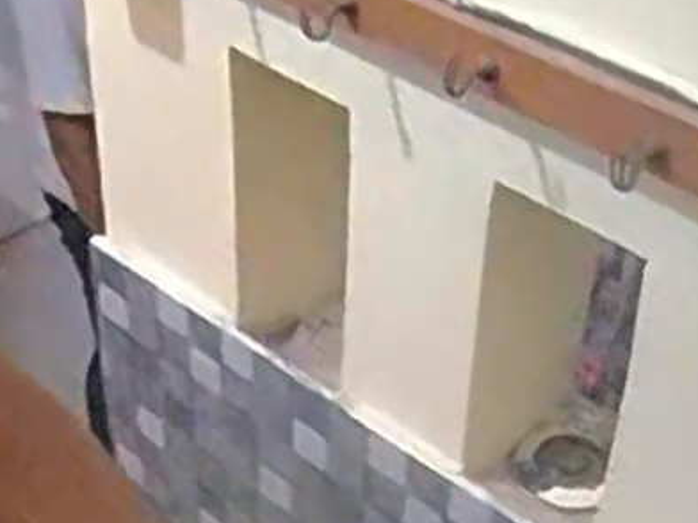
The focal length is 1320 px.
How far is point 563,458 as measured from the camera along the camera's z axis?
103.0cm

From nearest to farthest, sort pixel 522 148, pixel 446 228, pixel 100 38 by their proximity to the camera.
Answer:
pixel 522 148 < pixel 446 228 < pixel 100 38

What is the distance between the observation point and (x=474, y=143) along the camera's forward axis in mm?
826

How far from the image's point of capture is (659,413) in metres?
0.841

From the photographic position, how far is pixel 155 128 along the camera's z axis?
1059mm

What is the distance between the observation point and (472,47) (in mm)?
762

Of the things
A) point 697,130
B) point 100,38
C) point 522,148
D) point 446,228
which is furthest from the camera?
point 100,38

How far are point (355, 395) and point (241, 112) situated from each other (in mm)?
238

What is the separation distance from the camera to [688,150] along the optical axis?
0.689 m

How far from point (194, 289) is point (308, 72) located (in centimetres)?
28.2

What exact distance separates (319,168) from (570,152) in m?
0.249

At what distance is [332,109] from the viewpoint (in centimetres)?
91.4

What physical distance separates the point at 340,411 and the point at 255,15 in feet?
1.073

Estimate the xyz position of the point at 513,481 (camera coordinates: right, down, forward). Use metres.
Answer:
(0.128, 0.172, 1.024)

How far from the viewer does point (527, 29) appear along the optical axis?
738mm

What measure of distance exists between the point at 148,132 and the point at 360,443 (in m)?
0.299

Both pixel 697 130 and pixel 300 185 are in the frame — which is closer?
pixel 697 130

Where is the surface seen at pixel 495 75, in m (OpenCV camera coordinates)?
(0.085, -0.108, 0.758)

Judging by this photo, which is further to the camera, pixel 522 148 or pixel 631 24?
pixel 522 148

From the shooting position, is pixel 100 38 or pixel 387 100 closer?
pixel 387 100

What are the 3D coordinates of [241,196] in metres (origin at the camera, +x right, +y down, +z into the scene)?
(-0.082, -0.050, 1.034)

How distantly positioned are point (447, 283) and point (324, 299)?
140 millimetres

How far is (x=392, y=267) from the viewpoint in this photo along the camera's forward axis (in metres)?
0.960
